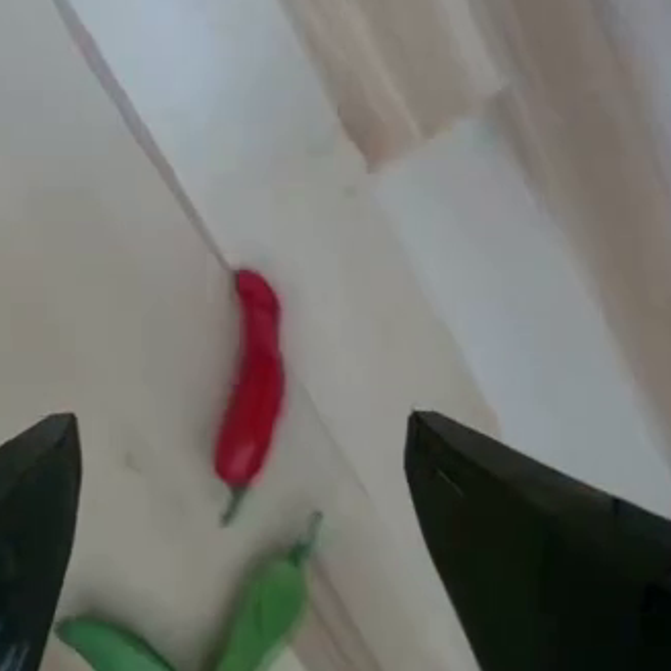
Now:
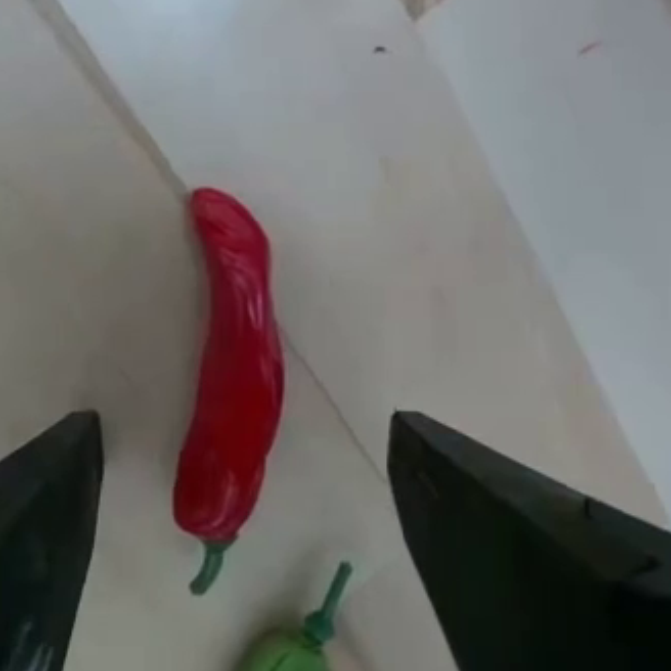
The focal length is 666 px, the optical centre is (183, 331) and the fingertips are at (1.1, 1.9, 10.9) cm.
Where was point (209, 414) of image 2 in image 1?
[238, 404]
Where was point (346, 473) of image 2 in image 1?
[320, 451]
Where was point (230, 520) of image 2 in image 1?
[250, 473]
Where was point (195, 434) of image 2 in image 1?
[229, 417]
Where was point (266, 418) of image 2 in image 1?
[274, 409]
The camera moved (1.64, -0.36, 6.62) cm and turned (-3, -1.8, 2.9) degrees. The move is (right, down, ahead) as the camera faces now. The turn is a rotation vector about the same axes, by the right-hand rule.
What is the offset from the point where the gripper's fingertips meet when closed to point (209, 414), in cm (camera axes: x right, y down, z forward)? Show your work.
Match in image 1: (238, 404)
Lens distortion: small
Without the rotation = (238, 404) rotated by (3, 1.8, -2.9) degrees = (262, 366)
Shift in x = 262 - 209 = 53 px
Pixels from centre = 262 - 183 = 79 px
Depth = (focal length × move right - pixels from centre × move ahead) / shift = (666 × 1.64 - 79 × 6.62) / 53 = (1092.24 - 522.98) / 53 = 569.26 / 53 = 10.7 cm
Right of the camera = (x - centre x) × depth / focal length = (209 - 183) × 10.7 / 666 = 0.4 cm
Down from the camera = (y - centre y) × depth / focal length = (414 - 331) × 10.7 / 666 = 1.3 cm
From the fingertips = (right, down, depth) - fingertips = (0.4, 1.3, 10.7) - (1.1, 1.9, 10.9) = (-0.7, -0.6, -0.2) cm
Between the fingers? yes
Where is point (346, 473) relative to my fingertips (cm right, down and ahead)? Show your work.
Match in image 1: (320, 451)
Lens distortion: small
Without the rotation = (320, 451) rotated by (3, 1.8, -2.9) degrees = (346, 408)
Shift in y = 408 - 473 = -65 px
Pixels from centre = 408 - 331 = 77 px
Depth = (focal length × move down - pixels from centre × move ahead) / shift = (666 × (-0.36) - 77 × 6.62) / (-65) = (-239.76 - 509.74) / (-65) = -749.5 / (-65) = 11.5 cm
Right of the camera = (x - centre x) × depth / focal length = (346 - 183) × 11.5 / 666 = 2.8 cm
Down from the camera = (y - centre y) × depth / focal length = (473 - 331) × 11.5 / 666 = 2.5 cm
From the fingertips = (right, down, depth) - fingertips = (2.8, 2.5, 11.5) - (1.1, 1.9, 10.9) = (1.7, 0.6, 0.6) cm
Between the fingers? yes
